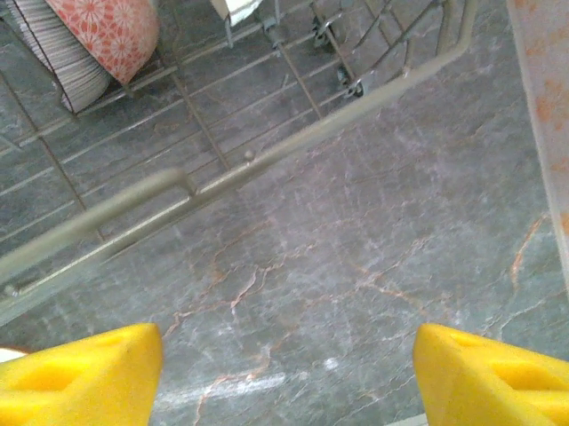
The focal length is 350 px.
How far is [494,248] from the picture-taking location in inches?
13.66

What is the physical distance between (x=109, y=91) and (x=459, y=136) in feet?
1.080

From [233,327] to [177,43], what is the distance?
0.840 ft

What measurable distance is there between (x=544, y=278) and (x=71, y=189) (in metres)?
0.457

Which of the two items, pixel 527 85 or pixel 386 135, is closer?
pixel 386 135

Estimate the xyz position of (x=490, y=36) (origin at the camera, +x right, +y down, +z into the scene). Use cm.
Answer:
(21.2, -18.2, 36.0)

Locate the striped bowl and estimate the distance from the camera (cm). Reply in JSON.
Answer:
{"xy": [49, 49], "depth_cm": 18.8}

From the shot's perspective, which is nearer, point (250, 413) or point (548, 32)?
point (250, 413)

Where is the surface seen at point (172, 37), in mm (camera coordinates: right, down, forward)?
(-103, -153, 305)

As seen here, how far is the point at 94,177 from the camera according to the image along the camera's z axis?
0.951 ft

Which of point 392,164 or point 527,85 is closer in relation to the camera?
point 392,164

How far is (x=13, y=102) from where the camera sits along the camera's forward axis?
0.930 ft

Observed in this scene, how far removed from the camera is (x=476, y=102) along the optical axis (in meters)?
0.353

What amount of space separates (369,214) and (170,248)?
18.2cm

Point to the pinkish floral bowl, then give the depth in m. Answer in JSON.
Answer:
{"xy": [111, 30], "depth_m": 0.193}

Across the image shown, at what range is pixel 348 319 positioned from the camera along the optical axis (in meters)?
0.318

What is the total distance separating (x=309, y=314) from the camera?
1.027ft

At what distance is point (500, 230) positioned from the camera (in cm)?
34.9

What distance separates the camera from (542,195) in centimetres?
36.0
